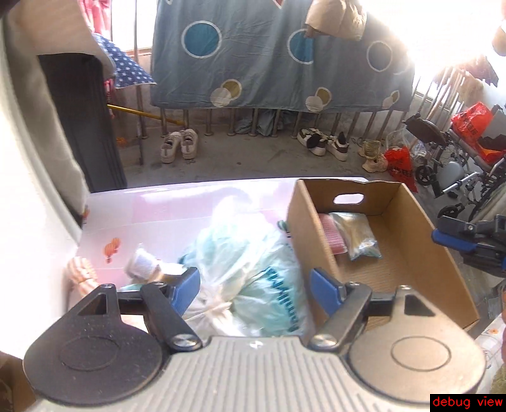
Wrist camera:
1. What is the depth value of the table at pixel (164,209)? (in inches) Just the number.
20.3
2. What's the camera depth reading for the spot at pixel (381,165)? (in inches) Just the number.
56.8
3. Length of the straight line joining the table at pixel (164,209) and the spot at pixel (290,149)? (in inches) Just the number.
45.5
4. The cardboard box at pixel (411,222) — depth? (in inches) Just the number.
18.3
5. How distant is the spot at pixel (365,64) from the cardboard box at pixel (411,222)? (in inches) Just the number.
48.1
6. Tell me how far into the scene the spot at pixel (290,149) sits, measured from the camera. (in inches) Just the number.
59.0
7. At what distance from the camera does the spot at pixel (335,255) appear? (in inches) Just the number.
19.2
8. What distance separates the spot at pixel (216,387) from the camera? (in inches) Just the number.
1.7
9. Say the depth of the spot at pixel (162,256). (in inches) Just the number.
17.3
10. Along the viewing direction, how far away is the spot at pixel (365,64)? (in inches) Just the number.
45.0
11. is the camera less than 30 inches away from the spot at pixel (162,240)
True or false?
true
